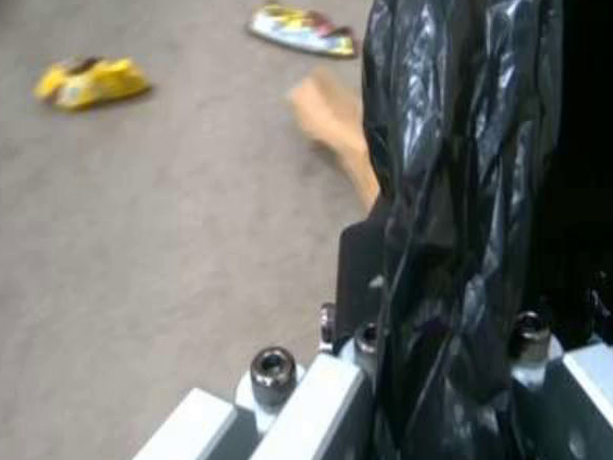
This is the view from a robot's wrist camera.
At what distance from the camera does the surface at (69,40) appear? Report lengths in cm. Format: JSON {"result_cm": 93.8}
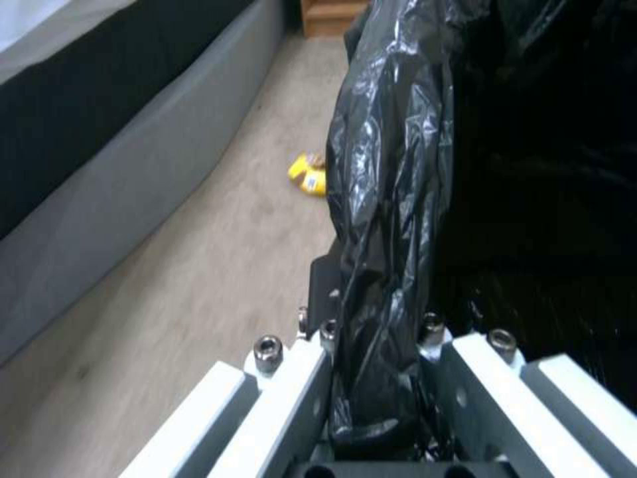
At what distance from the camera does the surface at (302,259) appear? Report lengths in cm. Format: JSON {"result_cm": 61.2}
